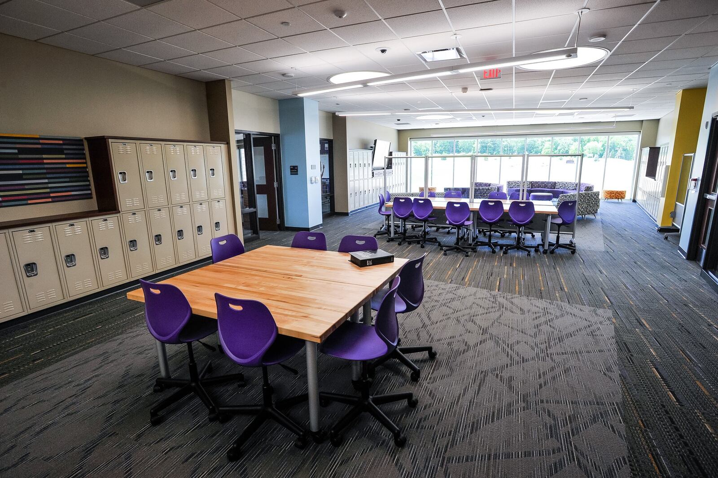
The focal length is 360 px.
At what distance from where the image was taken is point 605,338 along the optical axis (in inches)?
128

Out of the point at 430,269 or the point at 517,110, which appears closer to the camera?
the point at 430,269

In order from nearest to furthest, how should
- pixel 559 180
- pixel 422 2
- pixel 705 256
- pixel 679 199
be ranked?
pixel 422 2 < pixel 705 256 < pixel 679 199 < pixel 559 180

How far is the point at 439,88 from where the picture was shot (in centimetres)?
659

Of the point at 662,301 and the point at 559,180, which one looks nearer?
the point at 662,301

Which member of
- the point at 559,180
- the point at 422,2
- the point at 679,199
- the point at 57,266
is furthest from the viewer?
the point at 559,180

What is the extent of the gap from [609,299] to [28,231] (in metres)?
6.32

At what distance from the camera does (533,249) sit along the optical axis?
6.47m

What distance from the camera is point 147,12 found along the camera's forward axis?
127 inches

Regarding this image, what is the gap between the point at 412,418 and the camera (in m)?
2.29

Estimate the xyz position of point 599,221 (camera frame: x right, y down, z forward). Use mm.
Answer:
(6125, -446, 9109)

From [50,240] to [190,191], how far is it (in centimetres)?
196

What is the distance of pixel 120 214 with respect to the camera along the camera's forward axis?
4.50 m

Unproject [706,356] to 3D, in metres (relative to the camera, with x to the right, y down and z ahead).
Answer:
(2.85, 0.96, 2.94)

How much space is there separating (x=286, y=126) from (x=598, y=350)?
23.1 ft

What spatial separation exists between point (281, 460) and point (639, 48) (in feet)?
18.9

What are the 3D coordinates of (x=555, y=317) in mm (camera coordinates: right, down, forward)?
(2026, 813, 3680)

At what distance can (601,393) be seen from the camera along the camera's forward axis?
98.0 inches

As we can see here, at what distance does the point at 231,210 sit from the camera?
21.1 ft

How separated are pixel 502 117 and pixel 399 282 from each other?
10.4 m

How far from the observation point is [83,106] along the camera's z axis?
441 centimetres

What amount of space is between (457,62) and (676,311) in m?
3.95

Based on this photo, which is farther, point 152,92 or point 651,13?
point 152,92
